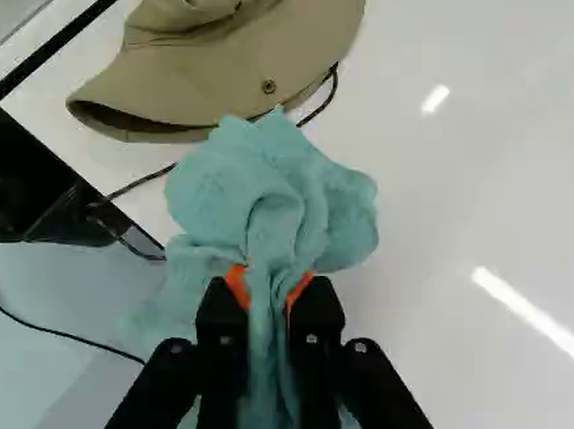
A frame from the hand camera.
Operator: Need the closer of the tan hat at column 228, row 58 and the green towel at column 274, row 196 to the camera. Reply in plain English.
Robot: The nearer one is the green towel.
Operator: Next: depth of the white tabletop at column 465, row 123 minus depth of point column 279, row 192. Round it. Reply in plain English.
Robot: 0.14 metres behind.
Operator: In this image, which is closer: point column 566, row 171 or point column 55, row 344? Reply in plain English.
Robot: Point column 566, row 171 is in front.
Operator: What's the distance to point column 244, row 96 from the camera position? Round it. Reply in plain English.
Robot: Its depth is about 0.27 metres.
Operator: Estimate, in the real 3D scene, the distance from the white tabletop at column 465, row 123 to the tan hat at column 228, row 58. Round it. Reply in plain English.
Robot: Around 0.22 metres.
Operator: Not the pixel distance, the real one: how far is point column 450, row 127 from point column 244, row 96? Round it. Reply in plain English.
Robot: ~0.19 metres
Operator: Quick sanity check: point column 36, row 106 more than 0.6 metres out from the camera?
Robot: no
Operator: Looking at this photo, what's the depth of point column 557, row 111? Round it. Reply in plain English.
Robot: 0.30 metres from the camera.
